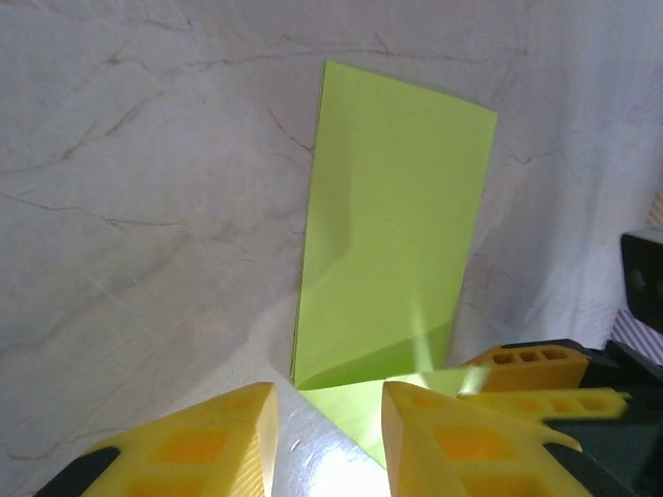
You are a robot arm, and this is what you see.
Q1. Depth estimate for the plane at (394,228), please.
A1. 14.2 centimetres

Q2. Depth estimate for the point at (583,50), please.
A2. 22.4 centimetres

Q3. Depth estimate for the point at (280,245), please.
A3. 10.9 centimetres

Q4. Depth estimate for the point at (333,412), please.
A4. 14.6 centimetres

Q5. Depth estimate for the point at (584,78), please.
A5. 23.7 centimetres

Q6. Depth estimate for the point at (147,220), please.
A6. 8.3 centimetres

